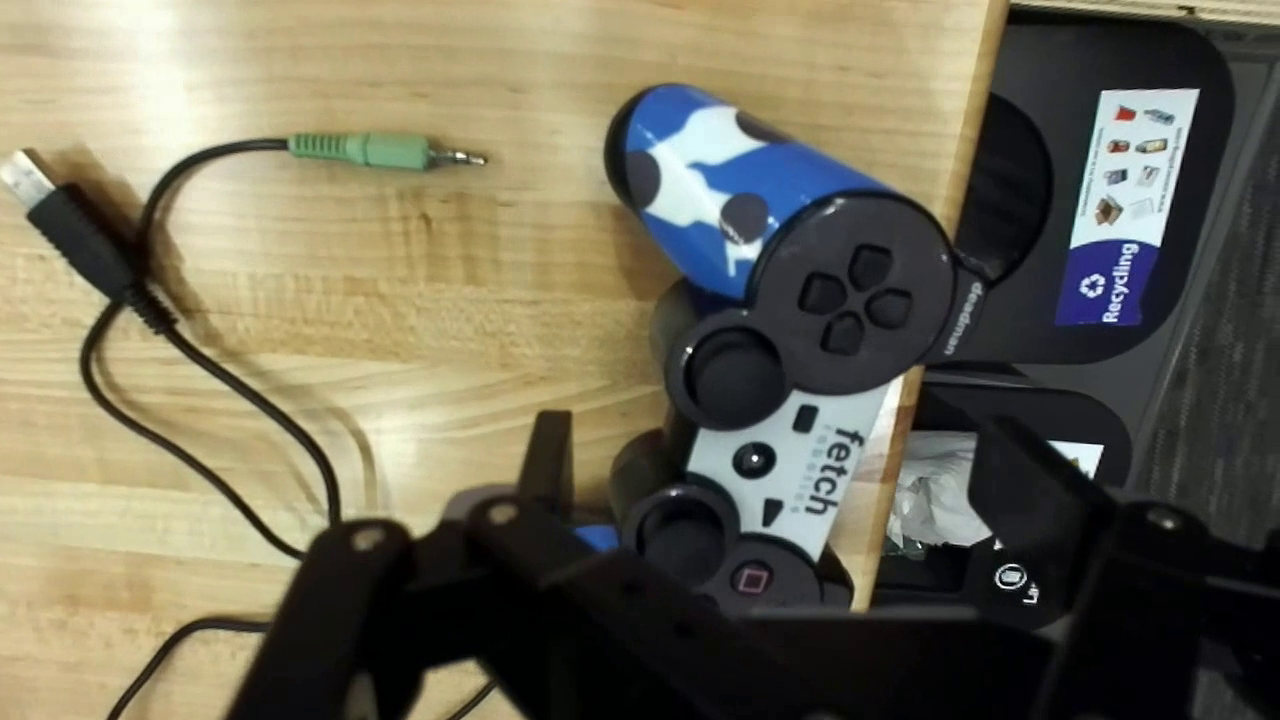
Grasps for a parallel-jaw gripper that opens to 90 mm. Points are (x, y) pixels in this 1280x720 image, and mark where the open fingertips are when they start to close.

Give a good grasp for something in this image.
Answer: [[207, 496], [265, 435]]

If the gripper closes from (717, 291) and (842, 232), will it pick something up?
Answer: No

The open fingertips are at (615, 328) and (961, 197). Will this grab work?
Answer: Yes

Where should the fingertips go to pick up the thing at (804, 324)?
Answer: [[601, 318], [929, 136]]

